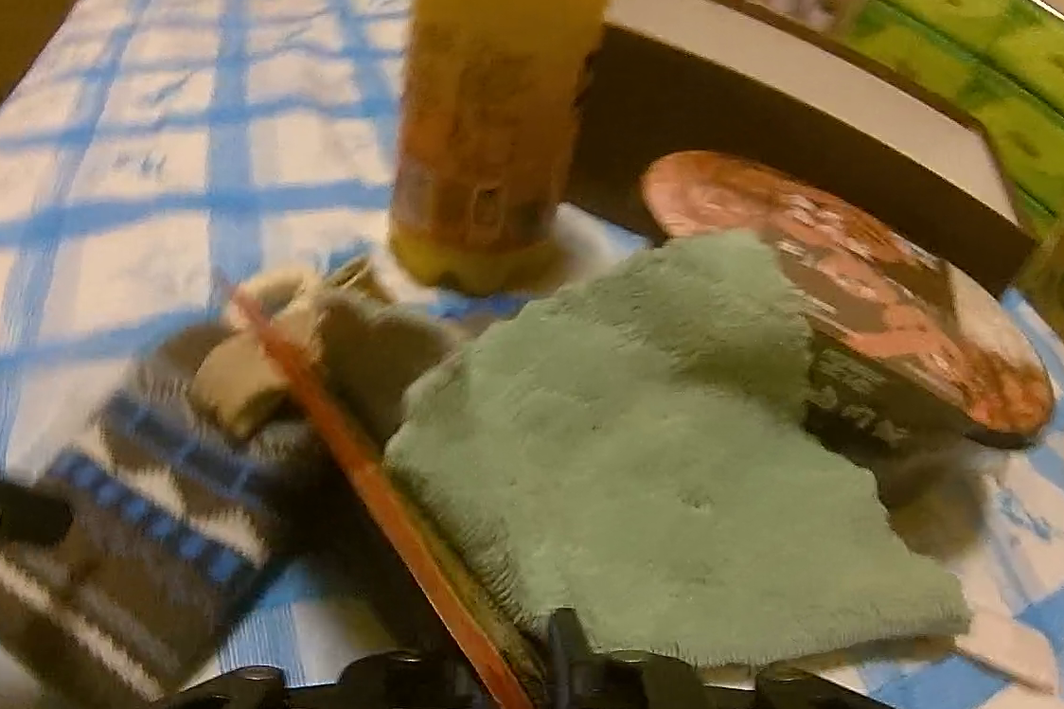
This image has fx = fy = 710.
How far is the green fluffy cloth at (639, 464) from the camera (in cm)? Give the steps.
True span ≈ 14.0 cm
Opposite edges: (548, 298), (748, 663)
Apparent span = √((748 − 548)² + (663 − 298)²) = 416 px
Distance from the camera = focal length × true span / apparent span = 710 × 14.0 / 416 = 23.9 cm
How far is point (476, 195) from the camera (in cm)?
30.2
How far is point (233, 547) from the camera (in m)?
0.20
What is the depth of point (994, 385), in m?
0.24
